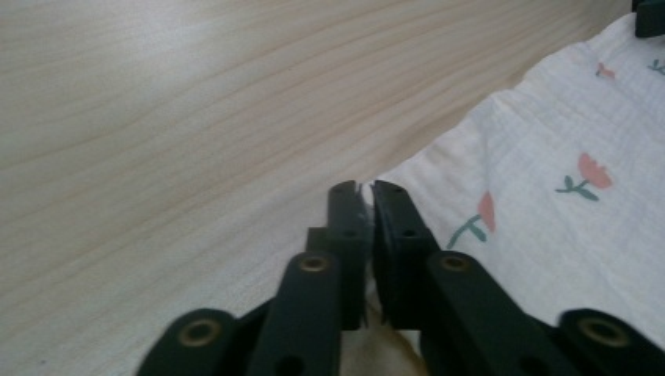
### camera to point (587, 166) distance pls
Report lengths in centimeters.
14.5

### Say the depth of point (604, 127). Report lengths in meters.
0.166

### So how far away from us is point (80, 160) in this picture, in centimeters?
10.6

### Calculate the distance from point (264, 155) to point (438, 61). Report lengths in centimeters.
10.6

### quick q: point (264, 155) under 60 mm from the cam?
No

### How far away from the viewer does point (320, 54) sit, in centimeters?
15.5

